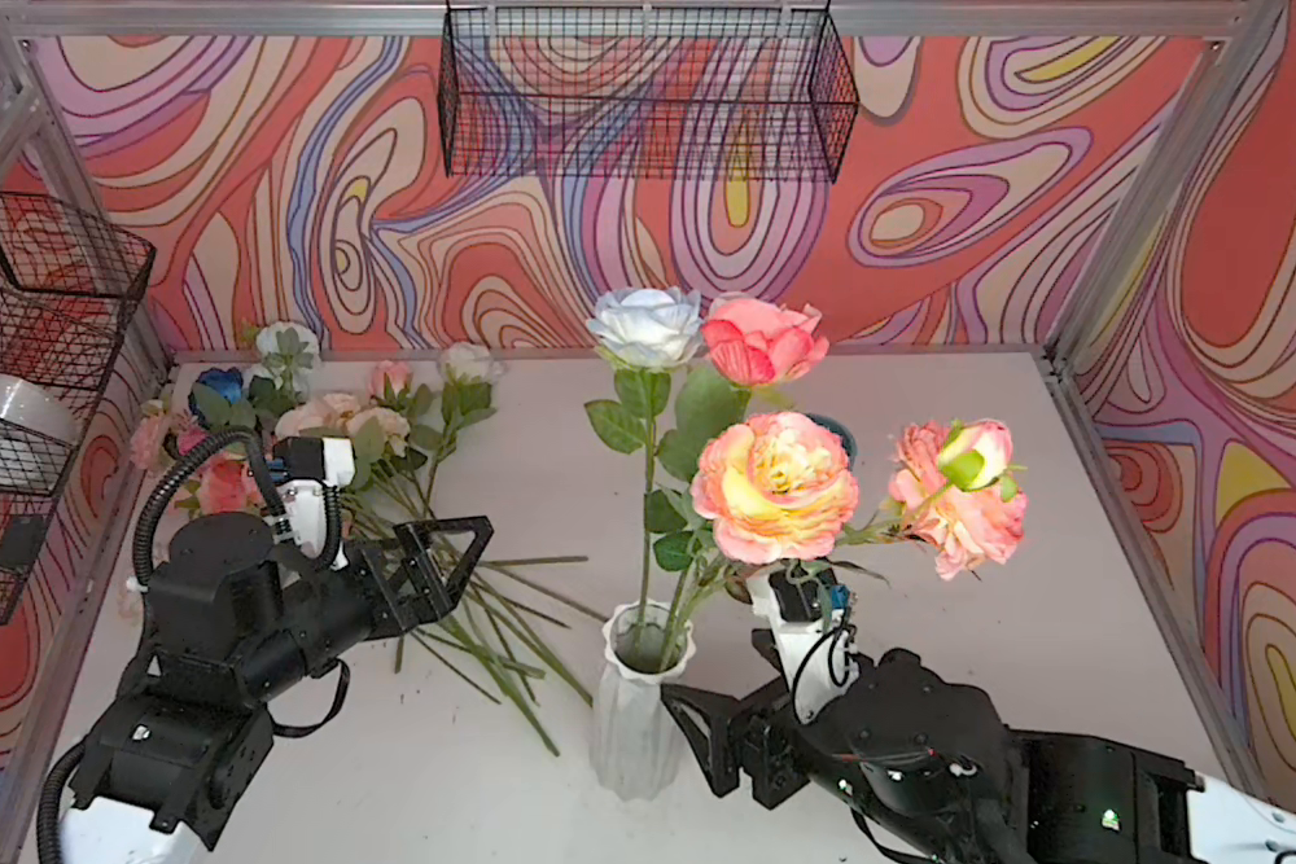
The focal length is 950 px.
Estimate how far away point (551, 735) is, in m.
0.908
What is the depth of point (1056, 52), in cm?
99.9
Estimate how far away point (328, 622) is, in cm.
60.3
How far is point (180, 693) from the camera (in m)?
0.549
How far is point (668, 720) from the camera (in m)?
0.740
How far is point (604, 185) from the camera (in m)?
1.112
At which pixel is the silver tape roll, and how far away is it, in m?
(9, 403), 0.744 m
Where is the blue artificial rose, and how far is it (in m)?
(227, 382), 1.081 m
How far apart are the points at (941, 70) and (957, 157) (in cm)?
11.9
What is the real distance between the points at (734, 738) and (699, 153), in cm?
72.2
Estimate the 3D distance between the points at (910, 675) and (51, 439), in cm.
63.1
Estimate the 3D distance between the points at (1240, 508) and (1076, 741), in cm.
63.4
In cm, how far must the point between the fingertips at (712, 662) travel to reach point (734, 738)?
9.7
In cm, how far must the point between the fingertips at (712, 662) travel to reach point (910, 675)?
20.1
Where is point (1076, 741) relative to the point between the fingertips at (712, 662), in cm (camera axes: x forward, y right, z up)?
-17.2, 16.4, -0.2
